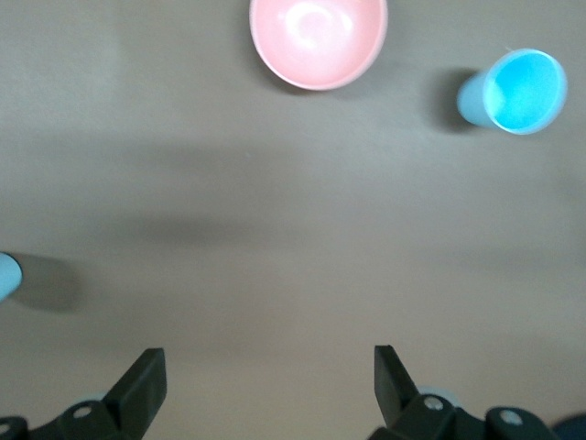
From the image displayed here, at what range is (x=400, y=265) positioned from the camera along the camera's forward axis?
47.3 centimetres

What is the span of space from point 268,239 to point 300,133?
0.14 m

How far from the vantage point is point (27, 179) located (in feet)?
1.44

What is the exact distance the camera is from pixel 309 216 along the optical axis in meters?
0.46

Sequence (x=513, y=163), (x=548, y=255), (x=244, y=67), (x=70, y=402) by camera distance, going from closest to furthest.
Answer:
(x=244, y=67) → (x=513, y=163) → (x=548, y=255) → (x=70, y=402)

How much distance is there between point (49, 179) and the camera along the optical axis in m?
0.44

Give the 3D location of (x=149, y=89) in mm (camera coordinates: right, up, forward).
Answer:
(-172, 156, 416)

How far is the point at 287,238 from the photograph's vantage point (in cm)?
46.2

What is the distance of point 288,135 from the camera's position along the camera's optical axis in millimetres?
431

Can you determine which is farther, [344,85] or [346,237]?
[346,237]

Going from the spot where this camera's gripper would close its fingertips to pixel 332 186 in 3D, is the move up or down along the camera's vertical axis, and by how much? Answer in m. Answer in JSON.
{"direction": "up", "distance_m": 0.104}

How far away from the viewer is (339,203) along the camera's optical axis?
0.45 m

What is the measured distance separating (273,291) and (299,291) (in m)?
0.04

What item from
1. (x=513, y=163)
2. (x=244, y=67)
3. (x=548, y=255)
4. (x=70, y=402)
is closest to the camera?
(x=244, y=67)

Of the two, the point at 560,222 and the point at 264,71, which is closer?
the point at 264,71

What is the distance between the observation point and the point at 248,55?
0.41m

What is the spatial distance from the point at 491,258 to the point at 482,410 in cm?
24.2

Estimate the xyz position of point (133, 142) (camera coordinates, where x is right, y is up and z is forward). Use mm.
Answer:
(-198, 96, 430)

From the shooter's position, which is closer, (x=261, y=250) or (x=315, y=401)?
(x=261, y=250)

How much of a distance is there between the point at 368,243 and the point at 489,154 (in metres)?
0.19

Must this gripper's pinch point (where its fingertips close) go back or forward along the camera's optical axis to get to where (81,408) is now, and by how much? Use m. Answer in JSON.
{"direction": "back", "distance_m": 0.062}

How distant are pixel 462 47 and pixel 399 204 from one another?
19.7 centimetres

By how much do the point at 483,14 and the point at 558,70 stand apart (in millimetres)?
118

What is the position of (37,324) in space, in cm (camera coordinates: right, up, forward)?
(-35.6, -14.1, 48.3)

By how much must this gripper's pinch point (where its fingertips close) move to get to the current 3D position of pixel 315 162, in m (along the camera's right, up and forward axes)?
(0.036, 0.132, 0.275)

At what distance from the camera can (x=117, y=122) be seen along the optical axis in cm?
42.4

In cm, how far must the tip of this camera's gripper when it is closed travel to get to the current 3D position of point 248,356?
36.5
